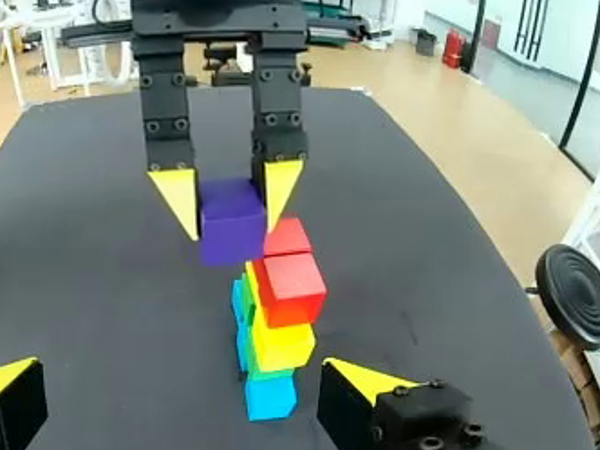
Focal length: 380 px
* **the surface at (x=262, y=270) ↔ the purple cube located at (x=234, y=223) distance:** 5.0 centimetres
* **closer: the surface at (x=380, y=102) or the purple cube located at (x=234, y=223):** The purple cube located at (x=234, y=223)
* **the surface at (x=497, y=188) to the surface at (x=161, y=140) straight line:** 241.7 centimetres
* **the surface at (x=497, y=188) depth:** 216.9 centimetres
